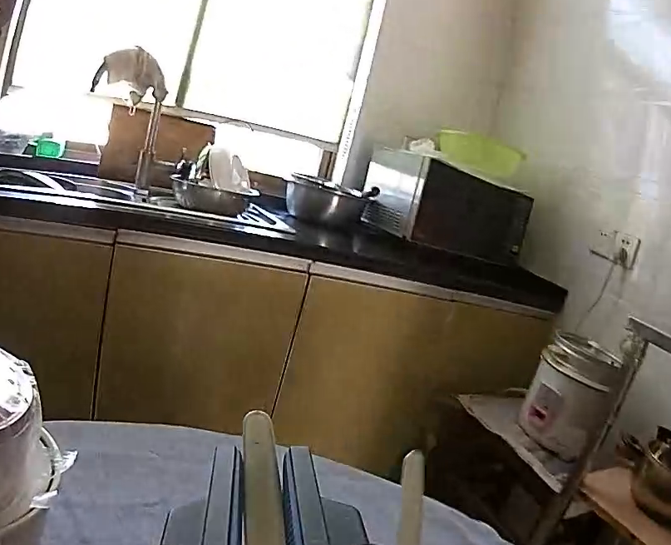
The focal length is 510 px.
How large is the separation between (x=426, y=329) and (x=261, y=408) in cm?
46.9

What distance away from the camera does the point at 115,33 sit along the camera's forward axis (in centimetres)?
136.9

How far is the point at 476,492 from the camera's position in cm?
143.9

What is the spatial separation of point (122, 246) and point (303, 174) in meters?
0.757

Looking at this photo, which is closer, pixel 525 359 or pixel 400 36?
pixel 525 359

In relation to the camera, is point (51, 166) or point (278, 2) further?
point (278, 2)

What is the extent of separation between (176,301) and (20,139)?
0.813m

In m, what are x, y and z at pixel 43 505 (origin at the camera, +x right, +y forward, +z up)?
(-0.197, 0.282, -0.158)

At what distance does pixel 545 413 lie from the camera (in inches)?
44.08

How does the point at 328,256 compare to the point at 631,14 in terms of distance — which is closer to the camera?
the point at 328,256

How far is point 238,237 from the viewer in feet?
3.443

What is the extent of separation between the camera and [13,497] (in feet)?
0.858

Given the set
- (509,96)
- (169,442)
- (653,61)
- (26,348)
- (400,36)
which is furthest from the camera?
(509,96)

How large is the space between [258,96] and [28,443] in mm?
1496

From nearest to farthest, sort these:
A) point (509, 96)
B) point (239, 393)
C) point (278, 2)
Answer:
point (239, 393) → point (278, 2) → point (509, 96)

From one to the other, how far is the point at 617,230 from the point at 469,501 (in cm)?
92.2

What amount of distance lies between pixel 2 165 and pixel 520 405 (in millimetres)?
1653

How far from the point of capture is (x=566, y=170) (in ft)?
5.111

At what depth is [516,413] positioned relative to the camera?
1.299 metres

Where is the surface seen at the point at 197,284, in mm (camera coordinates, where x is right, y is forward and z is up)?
(-285, 1036, -22)

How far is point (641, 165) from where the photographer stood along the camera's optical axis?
1.298 metres

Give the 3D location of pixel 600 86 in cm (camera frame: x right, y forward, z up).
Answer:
(89.1, 145.2, 62.7)

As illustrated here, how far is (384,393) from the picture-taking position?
131.3cm
